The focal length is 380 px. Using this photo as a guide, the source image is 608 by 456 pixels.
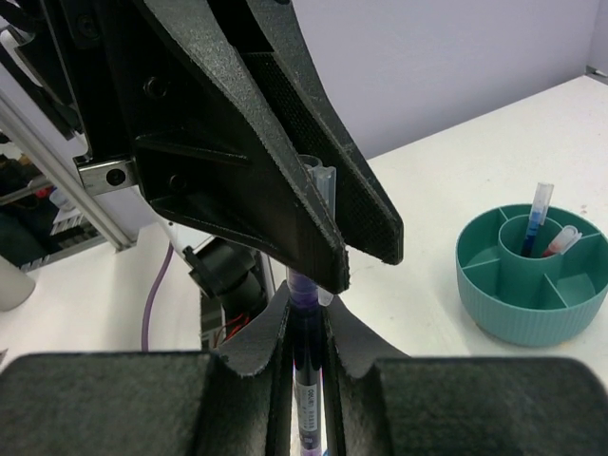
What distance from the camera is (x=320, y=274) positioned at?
0.08 m

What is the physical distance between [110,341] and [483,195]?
0.65m

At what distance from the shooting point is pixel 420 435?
3.5 centimetres

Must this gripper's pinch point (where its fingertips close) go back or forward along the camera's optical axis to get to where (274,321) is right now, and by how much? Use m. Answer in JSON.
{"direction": "back", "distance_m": 0.051}

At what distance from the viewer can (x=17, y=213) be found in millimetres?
1286

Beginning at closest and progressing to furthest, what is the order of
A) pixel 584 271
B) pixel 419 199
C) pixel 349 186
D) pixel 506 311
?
pixel 349 186
pixel 506 311
pixel 584 271
pixel 419 199

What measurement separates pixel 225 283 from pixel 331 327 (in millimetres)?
412

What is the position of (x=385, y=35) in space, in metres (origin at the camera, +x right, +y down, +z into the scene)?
(0.129, -0.346, 0.647)

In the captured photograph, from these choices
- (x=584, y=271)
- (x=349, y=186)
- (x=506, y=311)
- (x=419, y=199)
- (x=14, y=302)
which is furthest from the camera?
(x=14, y=302)

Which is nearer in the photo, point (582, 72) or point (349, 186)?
point (349, 186)

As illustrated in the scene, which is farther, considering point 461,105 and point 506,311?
point 461,105

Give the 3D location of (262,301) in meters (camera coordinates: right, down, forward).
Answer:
(-0.015, 0.020, 0.113)

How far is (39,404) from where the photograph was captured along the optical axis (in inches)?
1.23

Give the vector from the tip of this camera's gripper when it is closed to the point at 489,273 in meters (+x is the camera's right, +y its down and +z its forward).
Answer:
(0.198, 0.026, 0.262)

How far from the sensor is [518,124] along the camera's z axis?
0.69 m

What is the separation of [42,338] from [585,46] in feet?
3.89

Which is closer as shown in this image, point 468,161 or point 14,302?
point 468,161

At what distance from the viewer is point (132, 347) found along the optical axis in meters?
0.58

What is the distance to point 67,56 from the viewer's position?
10.3cm

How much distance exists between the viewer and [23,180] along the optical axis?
1.27 meters

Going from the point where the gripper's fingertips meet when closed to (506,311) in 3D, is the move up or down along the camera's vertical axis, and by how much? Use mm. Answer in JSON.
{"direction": "down", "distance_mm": 59}

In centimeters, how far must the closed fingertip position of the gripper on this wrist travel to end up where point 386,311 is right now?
38.0

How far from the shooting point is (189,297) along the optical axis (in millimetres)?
623

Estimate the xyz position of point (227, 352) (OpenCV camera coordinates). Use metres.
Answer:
(-0.017, 0.024, 0.076)

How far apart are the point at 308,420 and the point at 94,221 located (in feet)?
2.40

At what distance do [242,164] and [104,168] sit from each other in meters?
0.06

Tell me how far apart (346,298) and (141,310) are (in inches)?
24.08
